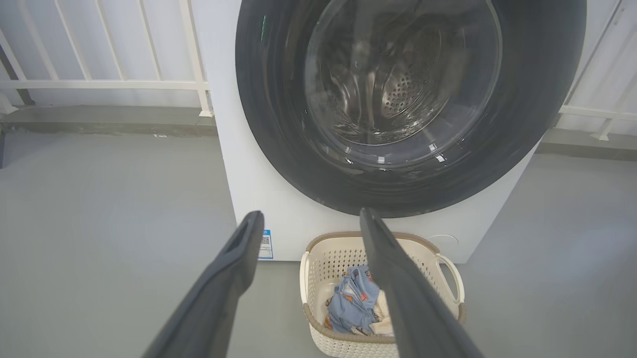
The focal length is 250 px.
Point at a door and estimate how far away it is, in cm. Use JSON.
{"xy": [279, 163], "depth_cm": 41.0}
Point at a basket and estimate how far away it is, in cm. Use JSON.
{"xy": [323, 258], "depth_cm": 55.3}
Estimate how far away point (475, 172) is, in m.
0.406
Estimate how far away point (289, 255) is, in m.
0.597
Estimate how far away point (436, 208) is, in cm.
44.9
